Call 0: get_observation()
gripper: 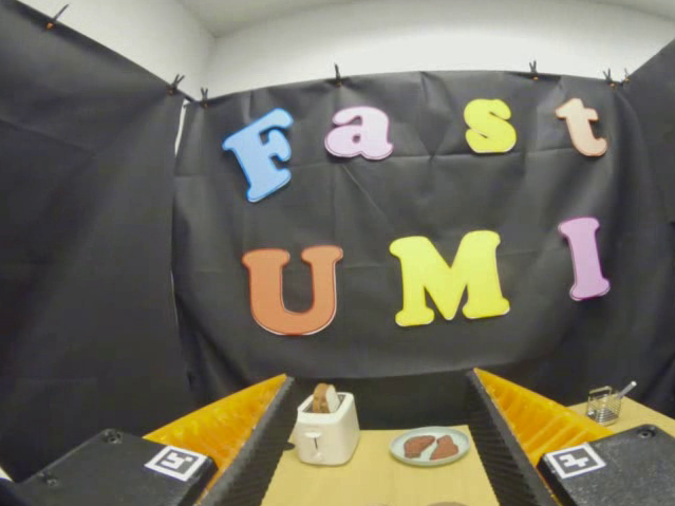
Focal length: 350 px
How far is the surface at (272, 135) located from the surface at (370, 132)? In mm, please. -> 354 millimetres.
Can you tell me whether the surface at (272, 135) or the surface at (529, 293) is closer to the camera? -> The surface at (529, 293).
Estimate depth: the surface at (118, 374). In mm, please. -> 801 millimetres.
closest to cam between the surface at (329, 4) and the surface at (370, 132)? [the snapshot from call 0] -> The surface at (370, 132).
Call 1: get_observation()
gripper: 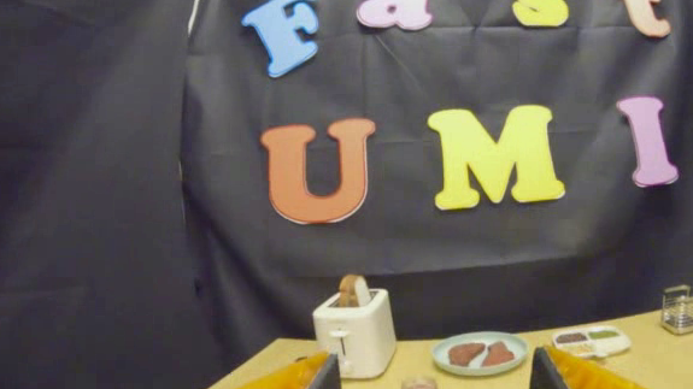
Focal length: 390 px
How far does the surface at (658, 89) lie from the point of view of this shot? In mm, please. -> 870 millimetres.
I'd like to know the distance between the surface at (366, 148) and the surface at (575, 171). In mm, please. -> 557 millimetres.
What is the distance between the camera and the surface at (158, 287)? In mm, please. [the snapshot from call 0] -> 997 millimetres.
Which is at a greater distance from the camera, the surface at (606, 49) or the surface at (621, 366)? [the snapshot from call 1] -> The surface at (606, 49).
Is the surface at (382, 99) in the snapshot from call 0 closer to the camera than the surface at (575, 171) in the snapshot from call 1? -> No.
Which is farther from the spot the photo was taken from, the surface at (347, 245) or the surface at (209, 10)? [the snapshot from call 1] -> The surface at (209, 10).
